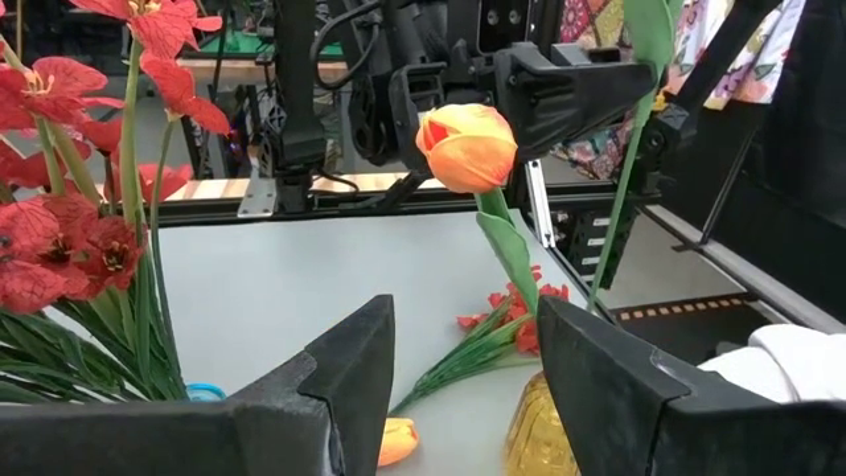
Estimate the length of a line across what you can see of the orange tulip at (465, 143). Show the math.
Actual size ≈ 3.3 cm
Edges: (465, 105), (465, 192)
Size in the image = 192 − 105 = 87 px
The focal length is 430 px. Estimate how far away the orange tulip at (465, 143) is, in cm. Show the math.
Distance = focal length × actual size ÷ size in the image = 430 × 3.3 ÷ 87 = 16.3 cm
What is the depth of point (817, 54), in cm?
170.0
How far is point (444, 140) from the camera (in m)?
0.151
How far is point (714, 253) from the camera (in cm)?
221.8
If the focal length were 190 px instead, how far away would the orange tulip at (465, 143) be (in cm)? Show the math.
Distance = focal length × actual size ÷ size in the image = 190 × 3.3 ÷ 87 = 7.2 cm
